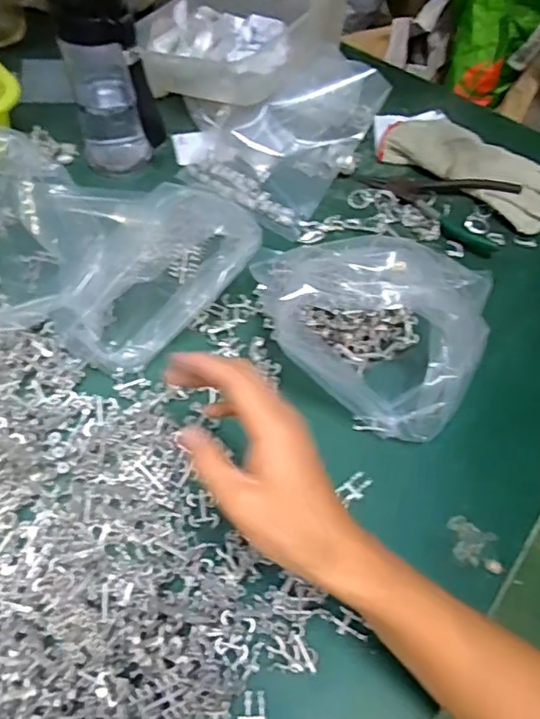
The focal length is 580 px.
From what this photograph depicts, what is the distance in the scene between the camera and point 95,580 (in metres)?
0.374

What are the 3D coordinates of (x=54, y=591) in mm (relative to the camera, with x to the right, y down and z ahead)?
(-139, 149, 372)

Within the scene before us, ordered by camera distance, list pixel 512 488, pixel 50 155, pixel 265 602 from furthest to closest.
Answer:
pixel 50 155, pixel 512 488, pixel 265 602

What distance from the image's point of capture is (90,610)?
14.02 inches

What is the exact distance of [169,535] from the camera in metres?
0.402

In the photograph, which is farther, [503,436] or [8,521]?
[503,436]

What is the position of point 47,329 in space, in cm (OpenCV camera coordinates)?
(-18.1, -2.5, 47.2)

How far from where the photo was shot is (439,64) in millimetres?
1439

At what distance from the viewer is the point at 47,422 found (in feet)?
1.439

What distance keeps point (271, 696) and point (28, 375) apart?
0.292 meters

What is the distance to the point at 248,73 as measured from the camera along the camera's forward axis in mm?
593

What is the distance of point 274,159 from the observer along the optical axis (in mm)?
593

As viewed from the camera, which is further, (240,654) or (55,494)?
(55,494)

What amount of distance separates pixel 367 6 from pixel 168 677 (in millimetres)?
1921

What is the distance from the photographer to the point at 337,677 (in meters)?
0.367

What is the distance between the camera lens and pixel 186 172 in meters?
0.597

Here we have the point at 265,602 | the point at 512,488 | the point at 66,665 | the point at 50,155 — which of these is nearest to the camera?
the point at 66,665

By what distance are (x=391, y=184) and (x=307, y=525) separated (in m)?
0.413

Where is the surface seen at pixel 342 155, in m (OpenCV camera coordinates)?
(0.075, -0.210, 0.597)

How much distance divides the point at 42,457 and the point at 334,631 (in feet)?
0.780

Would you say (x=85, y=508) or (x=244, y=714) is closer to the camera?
(x=244, y=714)

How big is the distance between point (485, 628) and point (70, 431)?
311 mm

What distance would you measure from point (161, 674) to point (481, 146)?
55.0cm
